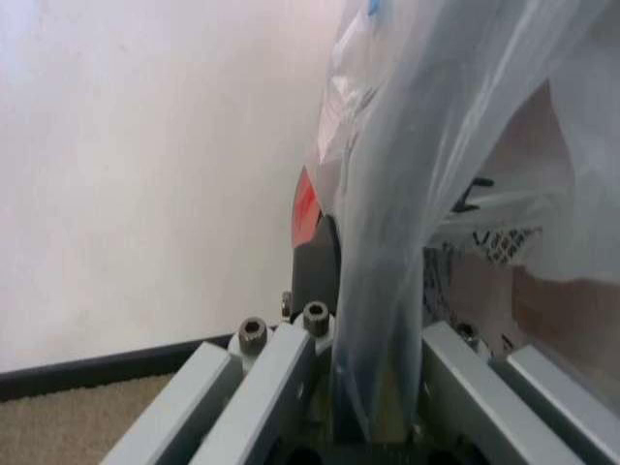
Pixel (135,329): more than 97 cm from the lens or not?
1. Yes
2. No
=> 2.
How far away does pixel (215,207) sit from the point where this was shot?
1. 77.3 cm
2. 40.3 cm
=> 2.
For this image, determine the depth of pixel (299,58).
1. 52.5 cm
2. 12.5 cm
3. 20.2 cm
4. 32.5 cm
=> 4.
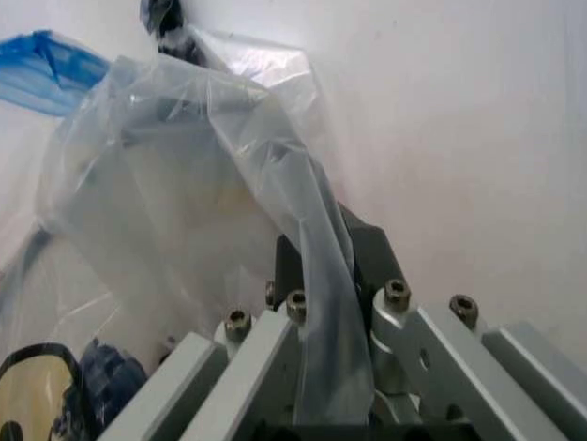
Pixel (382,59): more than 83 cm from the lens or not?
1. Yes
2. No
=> 2.
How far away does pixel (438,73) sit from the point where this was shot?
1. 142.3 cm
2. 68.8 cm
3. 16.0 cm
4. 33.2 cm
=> 4.
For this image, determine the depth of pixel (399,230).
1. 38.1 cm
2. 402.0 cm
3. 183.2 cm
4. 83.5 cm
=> 1.
